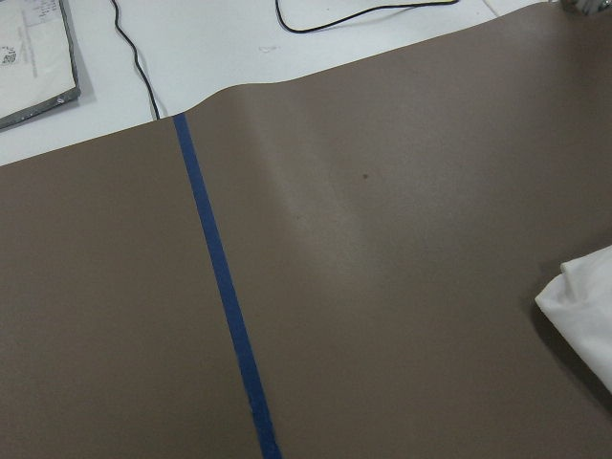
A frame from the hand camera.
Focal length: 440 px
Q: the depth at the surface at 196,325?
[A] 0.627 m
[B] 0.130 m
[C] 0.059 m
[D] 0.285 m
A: D
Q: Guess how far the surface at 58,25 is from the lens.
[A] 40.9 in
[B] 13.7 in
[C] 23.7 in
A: C
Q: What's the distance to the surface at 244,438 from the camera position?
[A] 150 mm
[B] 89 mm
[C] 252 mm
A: C
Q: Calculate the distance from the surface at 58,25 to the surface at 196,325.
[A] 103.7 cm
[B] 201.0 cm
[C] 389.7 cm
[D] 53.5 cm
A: D
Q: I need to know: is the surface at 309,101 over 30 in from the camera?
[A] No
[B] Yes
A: A
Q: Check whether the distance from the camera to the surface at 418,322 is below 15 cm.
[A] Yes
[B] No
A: B
